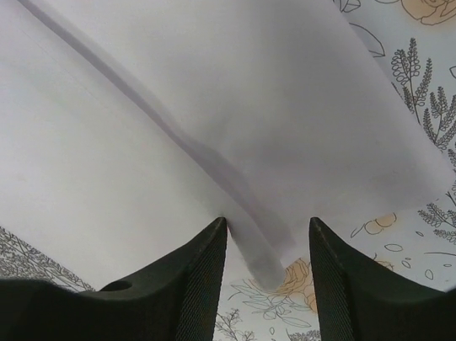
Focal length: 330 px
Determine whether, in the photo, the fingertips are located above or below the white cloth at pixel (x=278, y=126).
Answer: Below
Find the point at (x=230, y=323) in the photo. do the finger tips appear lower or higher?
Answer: Higher
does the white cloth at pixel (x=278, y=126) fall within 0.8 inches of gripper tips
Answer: No
